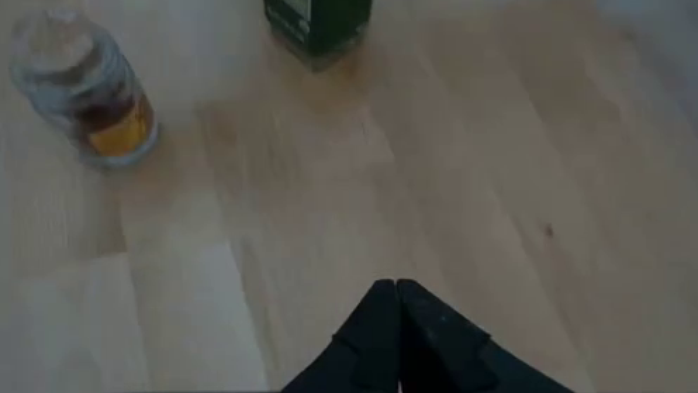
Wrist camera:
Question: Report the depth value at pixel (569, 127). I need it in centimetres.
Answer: 24.7 centimetres.

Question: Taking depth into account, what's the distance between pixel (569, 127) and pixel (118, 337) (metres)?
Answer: 0.241 metres.

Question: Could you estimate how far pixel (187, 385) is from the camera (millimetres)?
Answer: 175 millimetres.

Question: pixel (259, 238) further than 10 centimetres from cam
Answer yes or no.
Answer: Yes.

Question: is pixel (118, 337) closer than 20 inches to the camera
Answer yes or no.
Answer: Yes.

